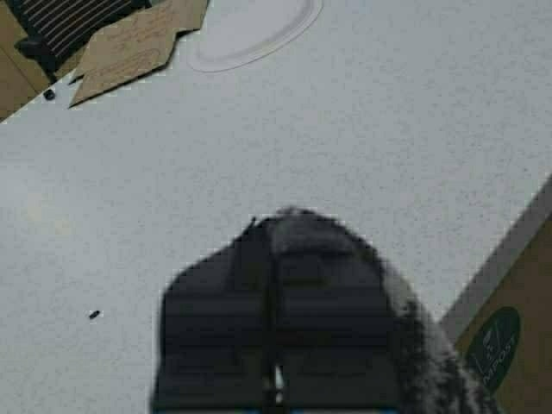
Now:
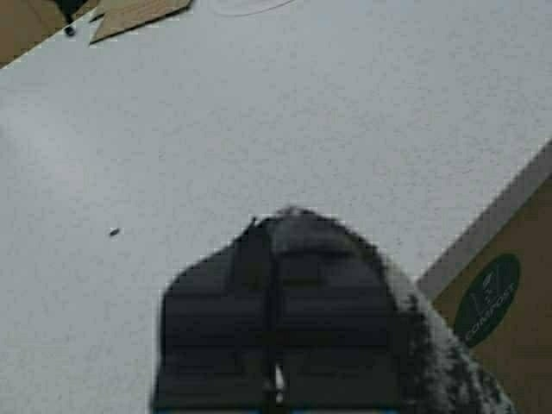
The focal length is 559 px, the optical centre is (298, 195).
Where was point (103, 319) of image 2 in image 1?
out of view
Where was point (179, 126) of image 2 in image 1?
[161, 190]
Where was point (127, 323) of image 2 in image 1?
out of view
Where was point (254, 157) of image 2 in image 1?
[239, 220]
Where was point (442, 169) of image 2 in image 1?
[432, 226]
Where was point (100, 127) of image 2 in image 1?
[81, 193]
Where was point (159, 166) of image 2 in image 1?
[142, 233]
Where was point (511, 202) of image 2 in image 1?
[506, 257]
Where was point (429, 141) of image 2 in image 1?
[416, 196]
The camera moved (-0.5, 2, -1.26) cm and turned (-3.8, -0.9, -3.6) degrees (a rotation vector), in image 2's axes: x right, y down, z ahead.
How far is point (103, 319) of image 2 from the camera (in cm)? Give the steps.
In image 1: out of view, so can't triangulate
Depth by eye ≈ 40.7 cm
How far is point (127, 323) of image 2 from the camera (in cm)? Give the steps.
In image 1: out of view, so can't triangulate
Depth by eye ≈ 39.5 cm
